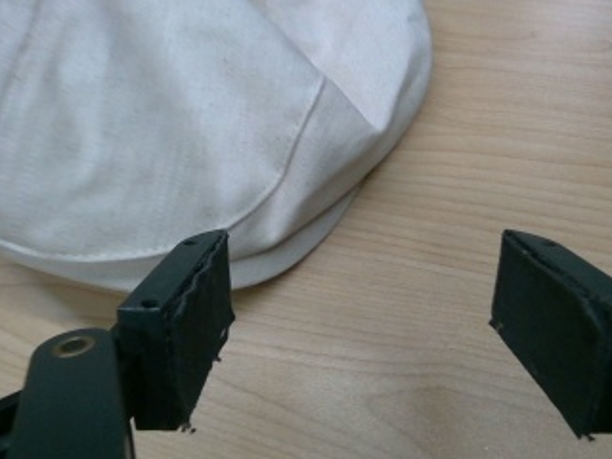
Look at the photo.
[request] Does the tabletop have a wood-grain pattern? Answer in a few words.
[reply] Yes, it does.
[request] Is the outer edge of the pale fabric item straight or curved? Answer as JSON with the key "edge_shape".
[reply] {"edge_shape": "curved"}
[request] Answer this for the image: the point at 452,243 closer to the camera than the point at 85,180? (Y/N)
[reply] N
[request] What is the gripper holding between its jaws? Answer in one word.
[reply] Nothing
